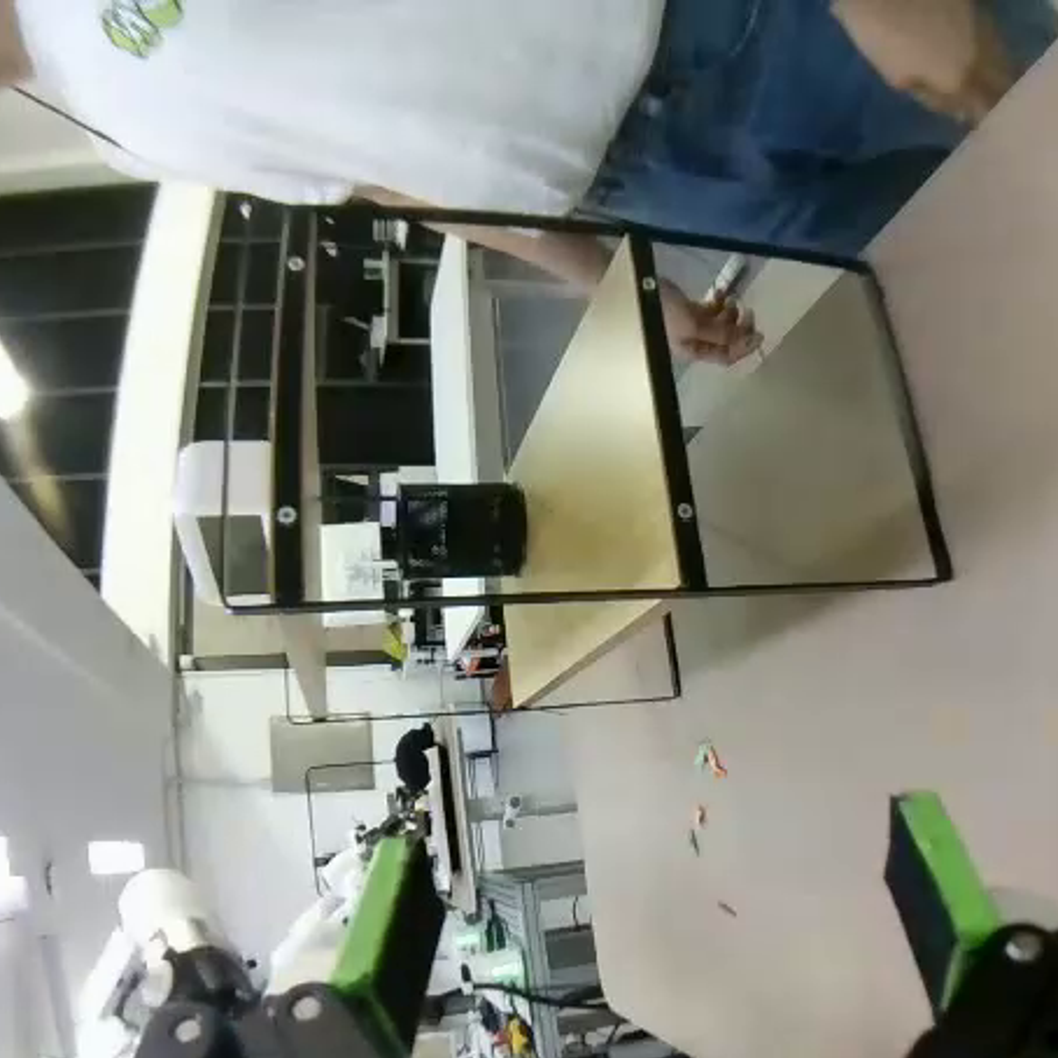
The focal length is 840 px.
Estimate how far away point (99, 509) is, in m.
5.504
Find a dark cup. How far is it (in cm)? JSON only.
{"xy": [453, 527], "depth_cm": 66.8}
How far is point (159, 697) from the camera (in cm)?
538.5
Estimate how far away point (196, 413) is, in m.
6.053
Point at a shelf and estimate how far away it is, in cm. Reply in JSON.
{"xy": [658, 443], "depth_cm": 40.6}
